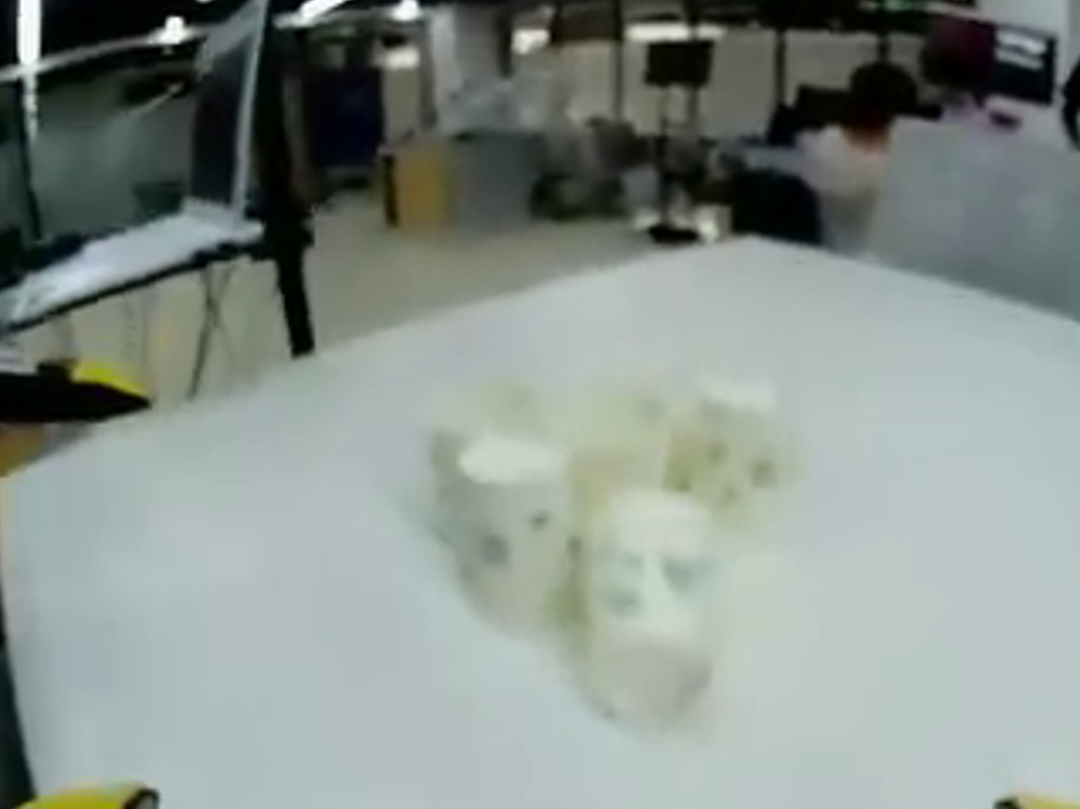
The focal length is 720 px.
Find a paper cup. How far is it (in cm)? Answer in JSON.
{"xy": [506, 526], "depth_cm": 33.1}
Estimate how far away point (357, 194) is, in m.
5.00
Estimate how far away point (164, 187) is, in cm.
479.3
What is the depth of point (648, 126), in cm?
472.1
